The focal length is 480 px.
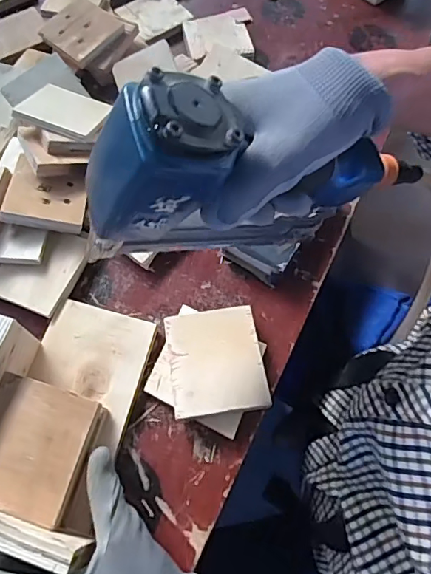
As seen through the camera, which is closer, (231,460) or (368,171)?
(368,171)

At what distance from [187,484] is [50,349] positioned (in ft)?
0.563

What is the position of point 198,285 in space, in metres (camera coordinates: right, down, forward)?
(-0.019, -0.005, 0.516)

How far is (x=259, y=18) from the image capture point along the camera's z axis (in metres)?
0.672

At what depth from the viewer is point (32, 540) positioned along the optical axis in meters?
0.354

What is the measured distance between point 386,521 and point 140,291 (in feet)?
0.930

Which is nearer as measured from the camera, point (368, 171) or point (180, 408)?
point (368, 171)

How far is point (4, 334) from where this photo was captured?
0.399 metres

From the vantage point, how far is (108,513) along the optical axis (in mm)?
384

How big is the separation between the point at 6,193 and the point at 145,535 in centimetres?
33.4

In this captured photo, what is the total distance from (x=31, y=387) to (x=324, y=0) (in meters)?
0.689

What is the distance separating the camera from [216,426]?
0.459 meters

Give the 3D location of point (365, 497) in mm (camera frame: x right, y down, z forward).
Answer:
(112, 154, 414)

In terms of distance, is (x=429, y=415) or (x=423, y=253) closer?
(x=429, y=415)

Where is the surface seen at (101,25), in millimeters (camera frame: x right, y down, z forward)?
(-152, -348, 574)

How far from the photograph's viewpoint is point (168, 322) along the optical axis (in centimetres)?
47.3

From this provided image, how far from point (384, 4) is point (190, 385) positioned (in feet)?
2.131

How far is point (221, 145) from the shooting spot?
0.757ft

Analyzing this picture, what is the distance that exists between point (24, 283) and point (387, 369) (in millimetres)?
344

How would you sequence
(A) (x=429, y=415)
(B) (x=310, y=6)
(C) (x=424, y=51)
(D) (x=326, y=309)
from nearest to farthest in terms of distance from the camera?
(C) (x=424, y=51) → (A) (x=429, y=415) → (D) (x=326, y=309) → (B) (x=310, y=6)

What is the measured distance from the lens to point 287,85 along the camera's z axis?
0.265m

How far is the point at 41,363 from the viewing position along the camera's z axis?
1.521 ft

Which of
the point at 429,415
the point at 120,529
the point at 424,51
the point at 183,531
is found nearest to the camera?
the point at 424,51
